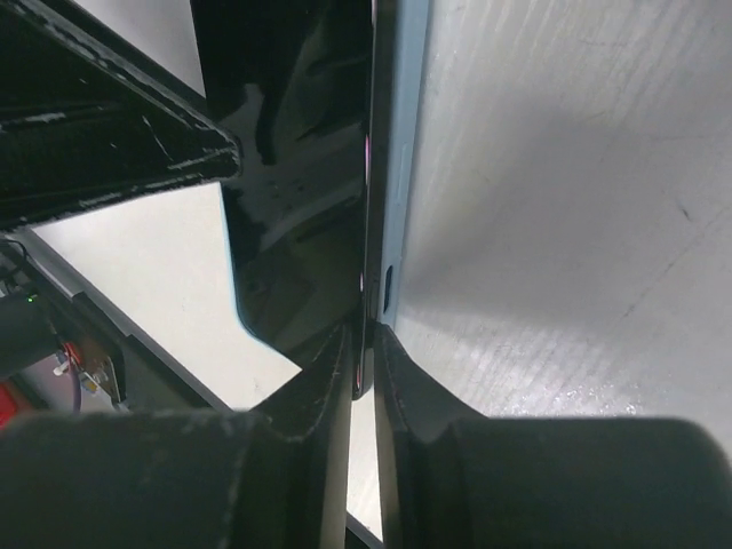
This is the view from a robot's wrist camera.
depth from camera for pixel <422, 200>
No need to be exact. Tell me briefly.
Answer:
That's 13 centimetres.
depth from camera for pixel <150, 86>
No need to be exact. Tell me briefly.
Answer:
That's 12 centimetres.
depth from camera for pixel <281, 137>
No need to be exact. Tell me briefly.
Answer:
That's 14 centimetres.
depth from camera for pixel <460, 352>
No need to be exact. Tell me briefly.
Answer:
That's 15 centimetres.
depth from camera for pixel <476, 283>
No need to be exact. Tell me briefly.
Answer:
That's 14 centimetres.
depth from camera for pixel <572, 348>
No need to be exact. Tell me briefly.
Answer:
That's 13 centimetres.
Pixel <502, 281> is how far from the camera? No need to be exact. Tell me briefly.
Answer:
13 centimetres.
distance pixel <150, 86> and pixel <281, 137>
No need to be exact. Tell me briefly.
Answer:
About 4 centimetres, straight-line.
